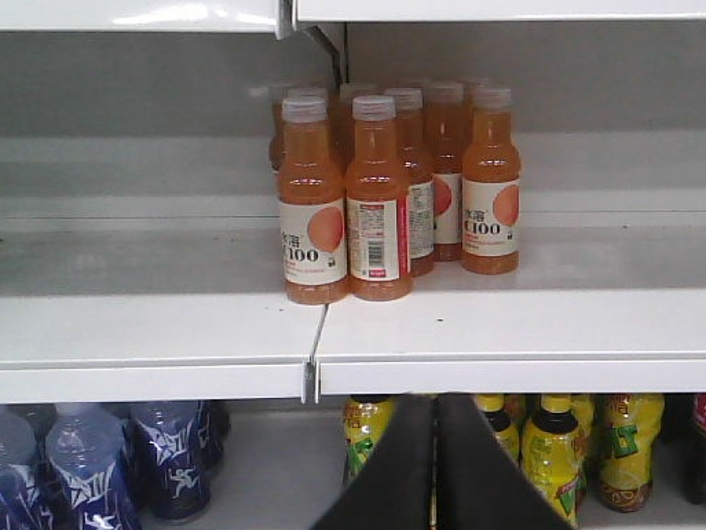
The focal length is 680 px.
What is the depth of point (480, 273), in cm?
74.8
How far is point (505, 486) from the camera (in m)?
0.086
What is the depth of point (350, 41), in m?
0.807
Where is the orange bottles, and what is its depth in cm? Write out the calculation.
Pixel: (380, 200)
Edge pixels: (375, 95), (381, 300)
Span in pixels = √((381 - 375)² + (300 - 95)²) = 205 px
True span ≈ 19.7 cm
Depth = focal length × true span / span in pixels = 680 × 19.7 / 205 = 65.3 cm
